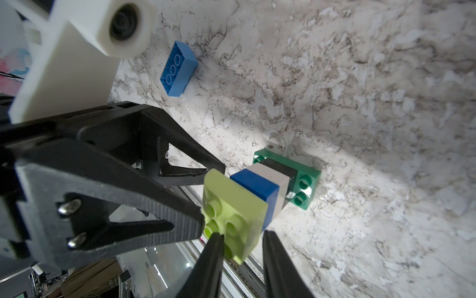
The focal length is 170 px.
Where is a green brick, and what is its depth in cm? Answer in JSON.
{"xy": [233, 210], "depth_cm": 9.1}
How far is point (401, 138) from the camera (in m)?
0.12
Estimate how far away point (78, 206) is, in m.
0.08
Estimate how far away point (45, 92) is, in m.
0.08
